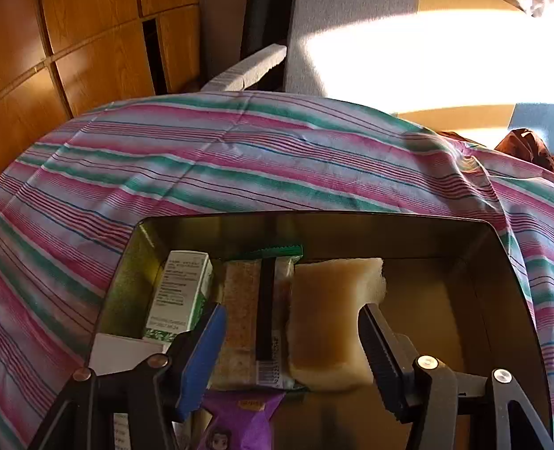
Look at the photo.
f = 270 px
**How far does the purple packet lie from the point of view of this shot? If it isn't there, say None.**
approximately 9.9 cm

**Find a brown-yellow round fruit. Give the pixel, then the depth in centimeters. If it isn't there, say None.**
None

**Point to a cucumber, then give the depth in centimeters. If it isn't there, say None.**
None

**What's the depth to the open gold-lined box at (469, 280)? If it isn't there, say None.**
approximately 18.7 cm

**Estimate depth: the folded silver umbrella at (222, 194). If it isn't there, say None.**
None

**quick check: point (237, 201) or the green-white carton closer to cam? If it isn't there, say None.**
the green-white carton

